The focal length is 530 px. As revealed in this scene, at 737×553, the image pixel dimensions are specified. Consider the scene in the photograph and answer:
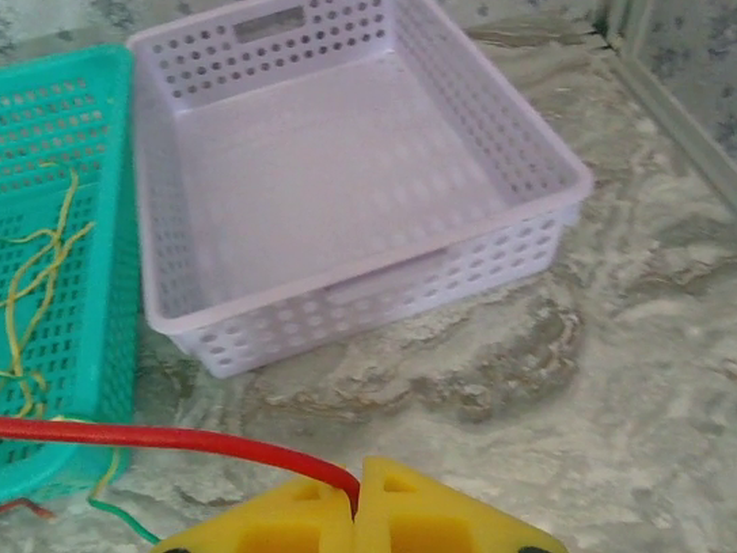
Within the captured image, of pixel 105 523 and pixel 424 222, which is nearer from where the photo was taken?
pixel 105 523

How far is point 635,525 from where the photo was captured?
26.4 centimetres

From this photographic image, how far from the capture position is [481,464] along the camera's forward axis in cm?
29.0

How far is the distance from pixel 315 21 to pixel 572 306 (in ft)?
1.160

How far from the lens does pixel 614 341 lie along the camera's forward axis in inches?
12.85

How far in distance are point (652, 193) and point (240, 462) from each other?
34.1 cm

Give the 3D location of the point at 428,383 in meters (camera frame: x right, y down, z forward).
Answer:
(0.036, 0.065, 0.322)

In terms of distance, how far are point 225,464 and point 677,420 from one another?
0.838ft

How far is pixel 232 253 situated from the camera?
1.310 feet

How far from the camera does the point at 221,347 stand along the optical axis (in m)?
0.300

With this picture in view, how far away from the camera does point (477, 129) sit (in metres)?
0.412

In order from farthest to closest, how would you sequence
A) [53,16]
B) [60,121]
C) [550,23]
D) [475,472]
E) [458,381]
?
[550,23]
[53,16]
[60,121]
[458,381]
[475,472]

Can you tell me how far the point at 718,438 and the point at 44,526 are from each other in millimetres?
378

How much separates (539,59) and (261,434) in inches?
16.83

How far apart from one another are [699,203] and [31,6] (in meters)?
0.577

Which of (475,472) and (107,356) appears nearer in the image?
(107,356)

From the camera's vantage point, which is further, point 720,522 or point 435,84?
point 435,84

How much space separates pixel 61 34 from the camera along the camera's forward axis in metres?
0.489

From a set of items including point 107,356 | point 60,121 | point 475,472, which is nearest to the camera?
point 107,356

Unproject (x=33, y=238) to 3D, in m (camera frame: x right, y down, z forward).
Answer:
(-0.280, -0.032, 0.430)

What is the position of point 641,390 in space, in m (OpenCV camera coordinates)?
(0.156, 0.065, 0.306)

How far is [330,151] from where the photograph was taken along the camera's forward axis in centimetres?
46.0

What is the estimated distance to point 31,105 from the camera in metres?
0.420
